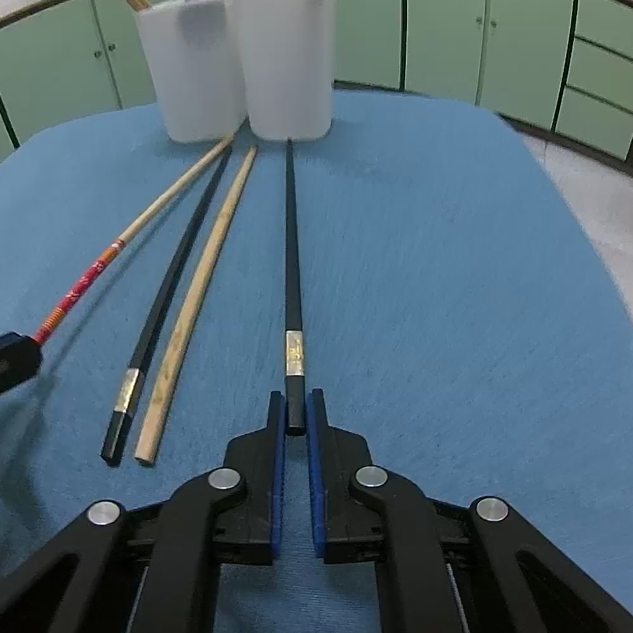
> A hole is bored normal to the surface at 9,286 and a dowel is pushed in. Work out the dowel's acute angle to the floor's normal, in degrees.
0 degrees
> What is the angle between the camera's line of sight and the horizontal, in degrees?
51 degrees
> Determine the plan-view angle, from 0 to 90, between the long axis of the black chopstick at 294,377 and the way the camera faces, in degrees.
1 degree
